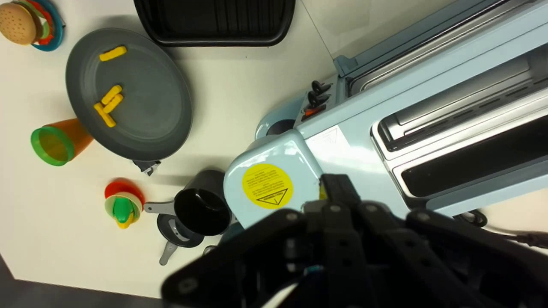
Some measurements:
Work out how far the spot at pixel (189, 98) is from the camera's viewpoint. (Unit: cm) Roughly 55.9 cm from the viewpoint.
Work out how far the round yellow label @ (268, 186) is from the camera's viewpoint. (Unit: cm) Roughly 38.8 cm from the viewpoint.
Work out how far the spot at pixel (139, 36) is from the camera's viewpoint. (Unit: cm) Roughly 52.5 cm from the viewpoint.
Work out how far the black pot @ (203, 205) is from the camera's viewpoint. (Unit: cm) Roughly 67.2 cm from the viewpoint.
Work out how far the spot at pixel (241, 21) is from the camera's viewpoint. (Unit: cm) Roughly 50.3 cm from the viewpoint.
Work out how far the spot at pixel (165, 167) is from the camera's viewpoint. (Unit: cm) Roughly 67.0 cm from the viewpoint.
